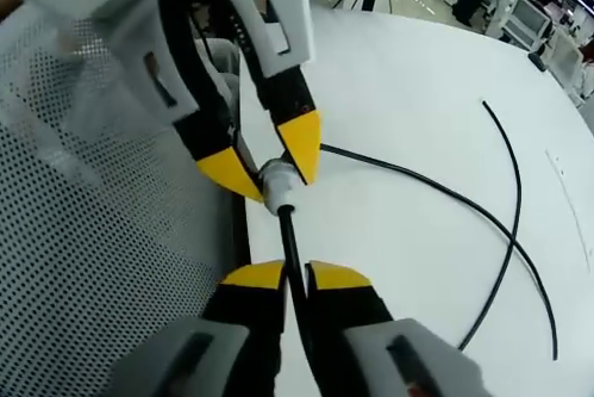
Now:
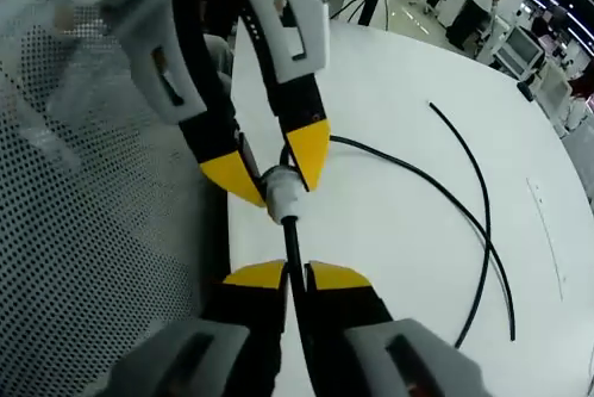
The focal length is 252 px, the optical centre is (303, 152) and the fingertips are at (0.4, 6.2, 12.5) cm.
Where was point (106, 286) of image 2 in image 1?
[133, 292]
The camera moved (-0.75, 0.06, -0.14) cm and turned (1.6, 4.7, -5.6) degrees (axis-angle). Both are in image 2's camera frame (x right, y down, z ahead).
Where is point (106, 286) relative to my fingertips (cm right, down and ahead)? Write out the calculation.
In image 1: (133, 292)
Lens distortion: too large to triangulate
Estimated depth ≈ 13.7 cm
Right of the camera ≈ -16.3 cm
Down from the camera ≈ 11.1 cm
From the fingertips = (right, down, depth) - fingertips = (-16.3, 11.1, 13.7) - (0.4, 6.2, 12.5) = (-16.7, 4.9, 1.2) cm
Would closing now pinch that exact spot? no
